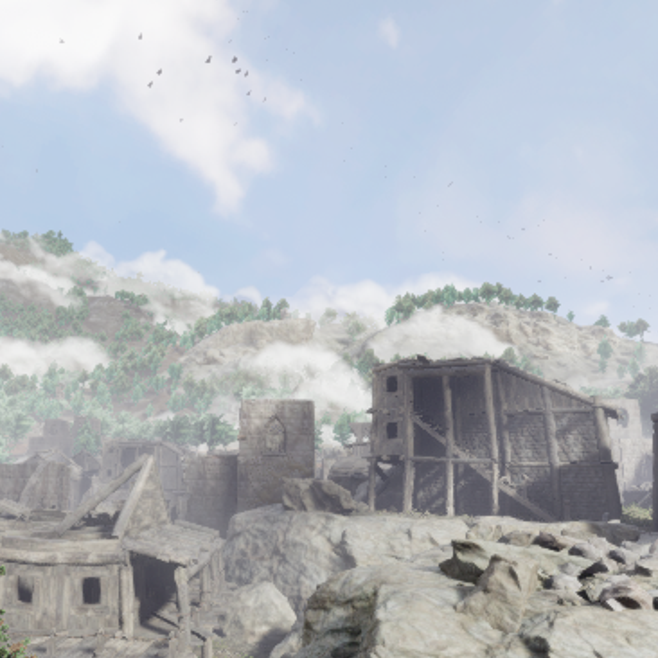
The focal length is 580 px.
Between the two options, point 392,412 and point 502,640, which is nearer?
point 502,640

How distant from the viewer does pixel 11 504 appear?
26754 millimetres

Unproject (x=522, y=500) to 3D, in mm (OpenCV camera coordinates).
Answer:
(9664, 8952, 30256)

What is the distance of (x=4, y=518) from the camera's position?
26043mm

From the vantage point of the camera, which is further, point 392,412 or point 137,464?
point 392,412

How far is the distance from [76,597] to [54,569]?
129cm

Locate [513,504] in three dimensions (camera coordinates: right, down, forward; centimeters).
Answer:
(989, 981, 3243)

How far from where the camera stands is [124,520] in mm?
20178

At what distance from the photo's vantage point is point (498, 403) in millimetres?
34227

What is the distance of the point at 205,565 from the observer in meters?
23.0

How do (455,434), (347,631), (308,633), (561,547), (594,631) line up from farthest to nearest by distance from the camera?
(455,434) → (561,547) → (308,633) → (347,631) → (594,631)

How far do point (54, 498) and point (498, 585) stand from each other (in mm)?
42215

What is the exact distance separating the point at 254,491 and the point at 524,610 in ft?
128

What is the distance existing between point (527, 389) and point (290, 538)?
15.7m

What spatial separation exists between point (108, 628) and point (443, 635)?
50.5 ft

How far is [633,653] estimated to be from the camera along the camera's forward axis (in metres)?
7.08

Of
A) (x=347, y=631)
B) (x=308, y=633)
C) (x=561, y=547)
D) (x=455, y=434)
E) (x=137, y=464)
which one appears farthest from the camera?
(x=455, y=434)

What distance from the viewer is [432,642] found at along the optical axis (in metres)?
7.51

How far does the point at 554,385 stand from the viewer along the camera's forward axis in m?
33.1

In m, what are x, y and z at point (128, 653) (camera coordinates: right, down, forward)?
(-6.41, 10.39, 17.22)

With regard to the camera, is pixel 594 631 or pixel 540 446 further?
pixel 540 446

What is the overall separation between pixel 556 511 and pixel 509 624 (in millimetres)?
25952

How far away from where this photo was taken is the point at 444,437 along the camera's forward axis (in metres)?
34.9
